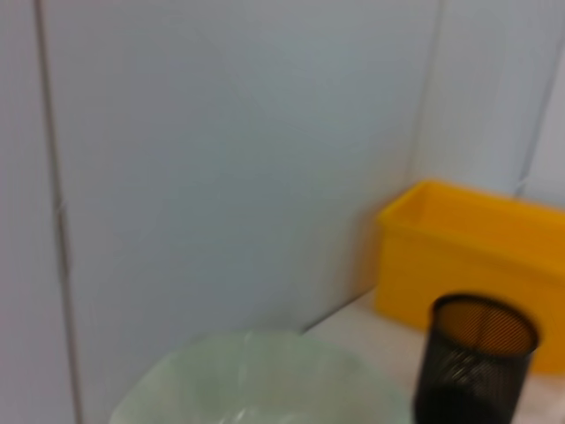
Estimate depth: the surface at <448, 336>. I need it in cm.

about 39.6 centimetres

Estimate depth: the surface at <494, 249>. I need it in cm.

about 49.3 centimetres

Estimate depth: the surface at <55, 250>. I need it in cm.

about 32.5 centimetres

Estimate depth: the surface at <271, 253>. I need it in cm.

about 47.7 centimetres

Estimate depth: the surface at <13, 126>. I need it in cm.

about 28.2 centimetres

